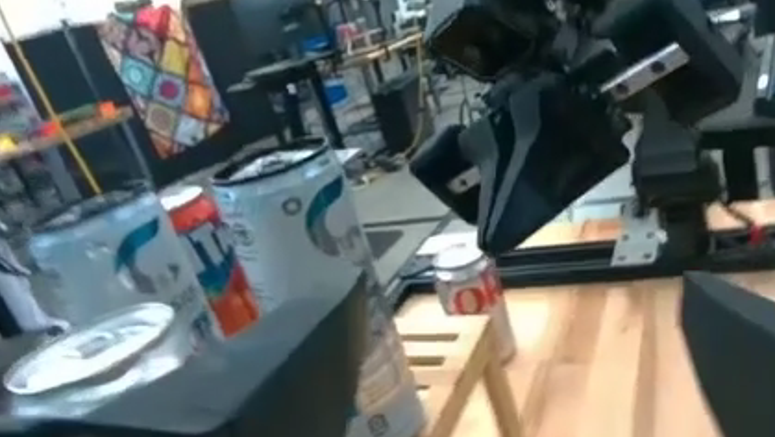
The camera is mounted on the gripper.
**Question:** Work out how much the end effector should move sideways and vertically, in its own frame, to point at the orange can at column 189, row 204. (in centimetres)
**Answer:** It's 19.5 cm left and 8.6 cm down in the gripper's frame.

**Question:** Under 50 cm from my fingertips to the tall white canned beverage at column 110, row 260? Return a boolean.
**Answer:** True

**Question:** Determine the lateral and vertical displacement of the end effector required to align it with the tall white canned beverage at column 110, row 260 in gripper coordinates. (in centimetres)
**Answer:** Move 17.1 cm left and 6.3 cm down.

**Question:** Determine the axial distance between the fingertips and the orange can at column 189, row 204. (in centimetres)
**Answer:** It's 26.7 cm.

